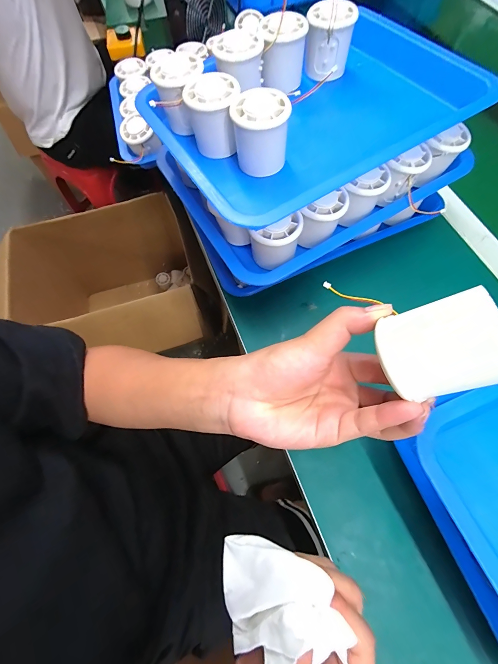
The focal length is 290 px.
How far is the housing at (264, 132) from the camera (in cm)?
30.0
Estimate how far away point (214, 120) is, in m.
0.29
